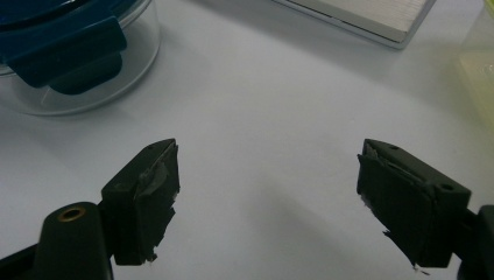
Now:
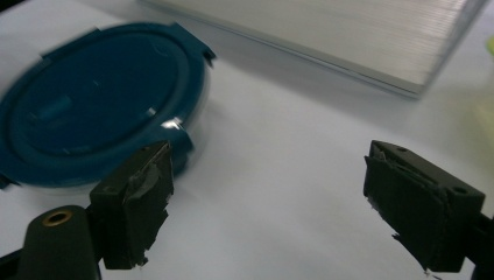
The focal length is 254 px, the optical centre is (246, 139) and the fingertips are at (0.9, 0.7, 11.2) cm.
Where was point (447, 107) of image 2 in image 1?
[429, 59]
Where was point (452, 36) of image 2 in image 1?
out of view
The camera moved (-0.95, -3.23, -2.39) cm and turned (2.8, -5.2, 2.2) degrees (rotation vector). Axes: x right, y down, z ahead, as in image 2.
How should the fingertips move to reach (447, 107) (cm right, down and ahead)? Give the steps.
Match in image 1: (429, 59)
Lens distortion: small
With the camera's turn undone = (429, 59) rotated by (-2.8, 5.2, -2.2) degrees = (460, 59)
Parallax in y = 59 − 107 = -48 px
Pixels from centre = 59 − 139 = -80 px
Depth = (focal length × move down − pixels from centre × move ahead) ÷ parallax = (254 × (-3.23) − (-80) × (-2.39)) ÷ (-48) = (-820.42 − 191.2) ÷ (-48) = -1011.62 ÷ (-48) = 21.1 cm
Right of the camera ≈ 16.9 cm
Down from the camera ≈ -2.7 cm
From the fingertips = (right, down, depth) − fingertips = (16.9, -2.7, 21.1) − (0.9, 0.7, 11.2) = (16.0, -3.4, 9.9) cm
Between the fingers? no
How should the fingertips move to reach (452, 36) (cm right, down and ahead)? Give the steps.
Match in image 1: out of view, so can't triangulate
Depth ≈ 24.0 cm
Right of the camera ≈ 19.7 cm
Down from the camera ≈ -9.8 cm
From the fingertips = (right, down, depth) − fingertips = (19.7, -9.8, 24.0) − (0.9, 0.7, 11.2) = (18.8, -10.5, 12.8) cm
Between the fingers? no
